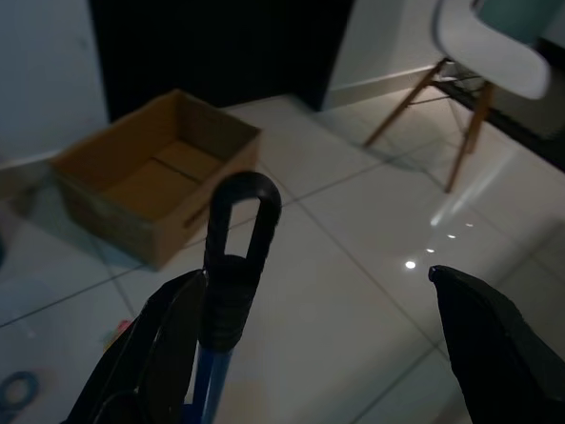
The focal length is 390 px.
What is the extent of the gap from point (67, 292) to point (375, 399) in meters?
0.748

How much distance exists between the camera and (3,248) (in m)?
0.892

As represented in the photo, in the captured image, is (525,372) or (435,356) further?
(435,356)

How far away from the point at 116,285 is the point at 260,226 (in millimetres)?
908

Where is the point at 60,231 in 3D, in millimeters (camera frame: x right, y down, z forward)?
(-563, 49, 972)

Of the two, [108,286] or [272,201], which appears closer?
[272,201]

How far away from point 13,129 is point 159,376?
106.2 cm

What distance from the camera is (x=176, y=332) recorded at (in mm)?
86

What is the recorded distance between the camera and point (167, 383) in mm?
78

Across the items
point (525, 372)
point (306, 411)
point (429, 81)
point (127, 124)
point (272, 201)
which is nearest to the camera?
point (525, 372)

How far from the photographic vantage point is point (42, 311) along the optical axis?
2.779 ft

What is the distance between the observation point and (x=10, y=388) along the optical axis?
29.17 inches

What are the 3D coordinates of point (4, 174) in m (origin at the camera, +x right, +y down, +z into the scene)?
(-0.695, -0.093, 0.959)

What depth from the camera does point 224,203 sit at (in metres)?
0.100

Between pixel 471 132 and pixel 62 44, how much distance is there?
3.992ft

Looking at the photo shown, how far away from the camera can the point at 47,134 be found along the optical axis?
0.966 metres

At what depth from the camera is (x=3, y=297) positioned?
2.787ft
